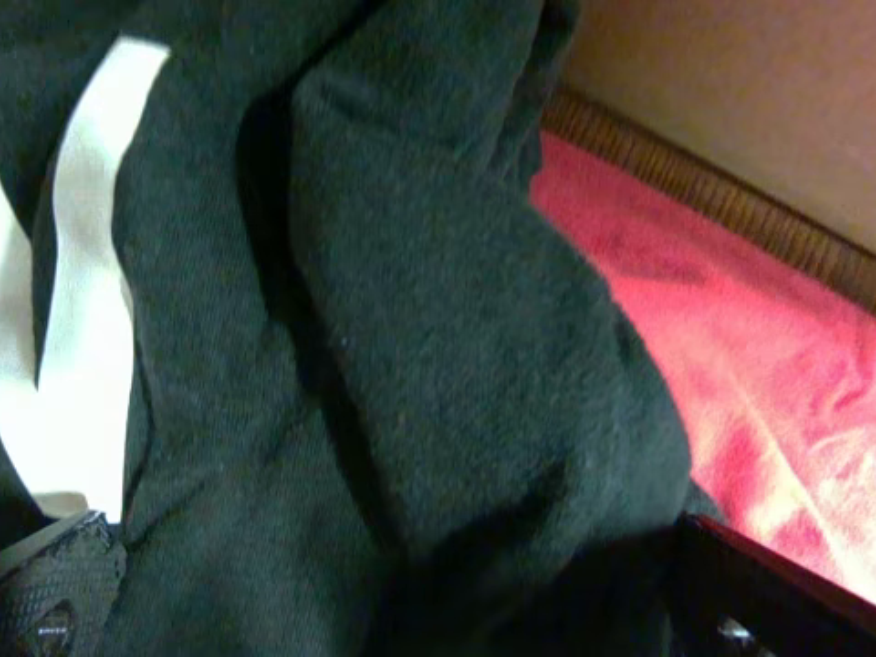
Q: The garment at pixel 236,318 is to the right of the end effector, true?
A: No
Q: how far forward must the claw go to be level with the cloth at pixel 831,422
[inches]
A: About 2.3 in
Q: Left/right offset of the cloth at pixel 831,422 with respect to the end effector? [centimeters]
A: Right 11.5 cm
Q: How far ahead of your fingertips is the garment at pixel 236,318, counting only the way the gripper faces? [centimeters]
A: About 1.5 cm
